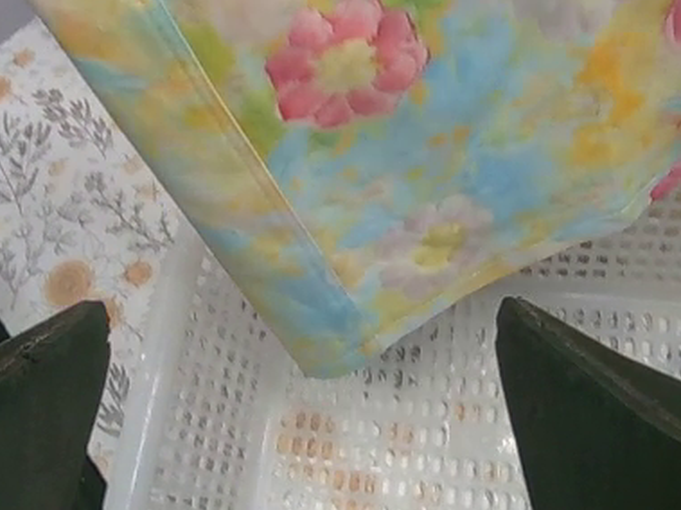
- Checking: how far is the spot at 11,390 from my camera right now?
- Around 3.9 inches.
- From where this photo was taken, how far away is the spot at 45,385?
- Around 4.5 inches.
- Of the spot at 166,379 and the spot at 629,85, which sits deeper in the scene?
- The spot at 166,379.
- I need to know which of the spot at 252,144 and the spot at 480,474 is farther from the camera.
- The spot at 480,474.
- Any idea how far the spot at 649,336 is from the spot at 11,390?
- Around 15.5 inches.
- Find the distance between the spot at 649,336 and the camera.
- Around 16.5 inches.
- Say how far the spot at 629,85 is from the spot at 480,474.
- Around 9.8 inches.
